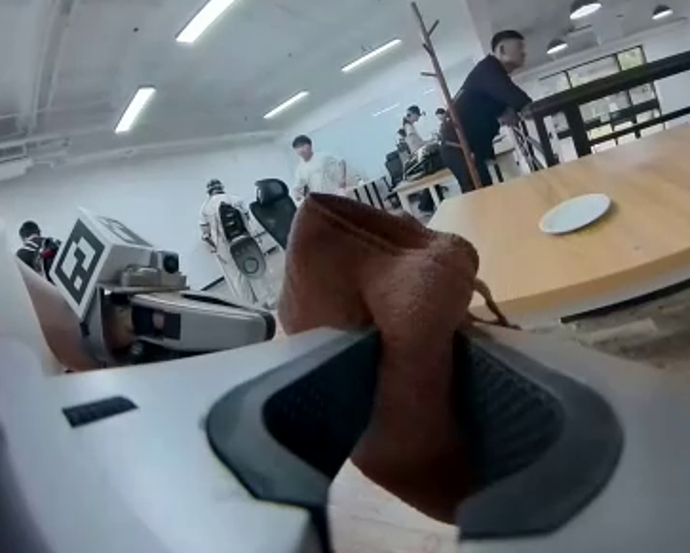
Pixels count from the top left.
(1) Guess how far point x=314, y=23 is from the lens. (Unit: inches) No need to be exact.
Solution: 131
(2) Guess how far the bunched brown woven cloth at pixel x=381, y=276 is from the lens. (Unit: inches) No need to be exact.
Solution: 4
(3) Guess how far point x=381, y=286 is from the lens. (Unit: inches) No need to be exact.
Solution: 4
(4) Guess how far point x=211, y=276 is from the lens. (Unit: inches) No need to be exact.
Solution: 215
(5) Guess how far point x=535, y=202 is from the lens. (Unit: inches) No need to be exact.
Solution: 24
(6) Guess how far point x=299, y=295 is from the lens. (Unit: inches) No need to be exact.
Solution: 5
